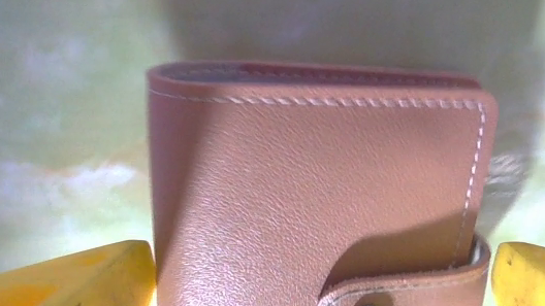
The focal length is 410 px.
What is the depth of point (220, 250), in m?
0.079
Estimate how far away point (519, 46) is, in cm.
9.9
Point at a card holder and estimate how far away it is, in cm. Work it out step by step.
Location: (316, 189)
Edges: (154, 210), (477, 210)
Size in the image = 477 − 154 = 323 px
True size ≈ 6.7 cm
Distance from the camera = focal length × true size / size in the image = 410 × 6.7 / 323 = 8.5 cm
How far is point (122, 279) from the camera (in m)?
0.082
